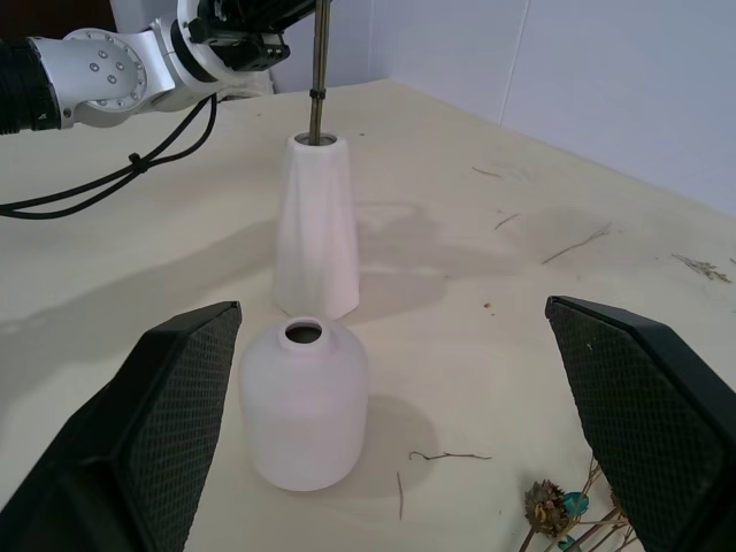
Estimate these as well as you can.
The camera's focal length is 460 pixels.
Which one is closer to the lens, the spot at pixel (390,506) or the spot at pixel (607,445), in this image? Answer in JSON.
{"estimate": "spot at pixel (607,445)"}
Along the viewing direction, how far away is the spot at pixel (259,396) (centimetres)? Answer in JSON.
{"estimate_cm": 22.6}
How far is the spot at pixel (570,365) from me, looking through this camera (centimetres)? Answer in JSON.
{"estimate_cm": 9.2}
Am I right that the spot at pixel (447,284) is closer to the camera than the spot at pixel (198,419), or not? Answer in JSON.
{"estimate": false}
Where along the depth axis is the spot at pixel (653,384), counting from the camera (centimetres)? Answer in JSON.
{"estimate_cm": 6.7}
